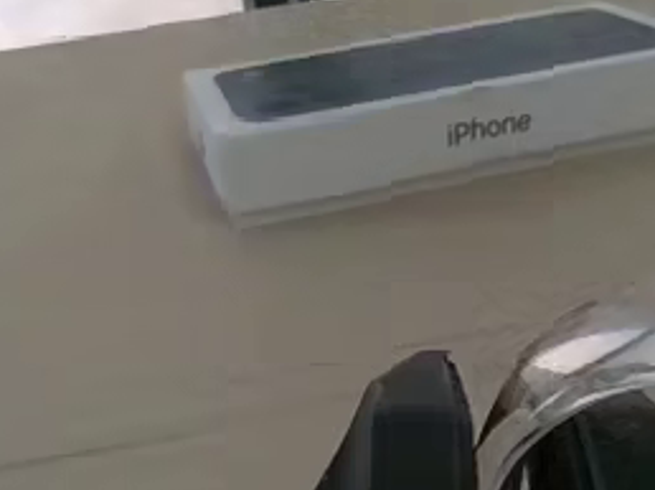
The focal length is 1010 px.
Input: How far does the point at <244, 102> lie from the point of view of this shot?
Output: 33.5 centimetres
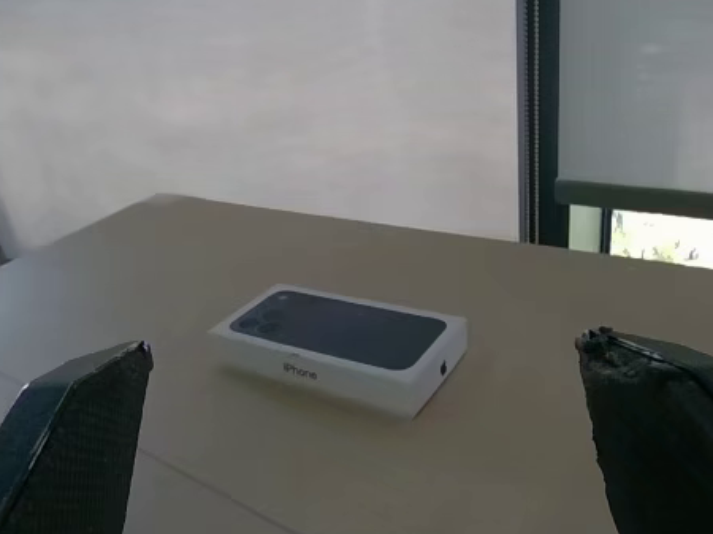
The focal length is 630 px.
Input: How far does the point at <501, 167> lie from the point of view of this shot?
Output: 82.1 centimetres
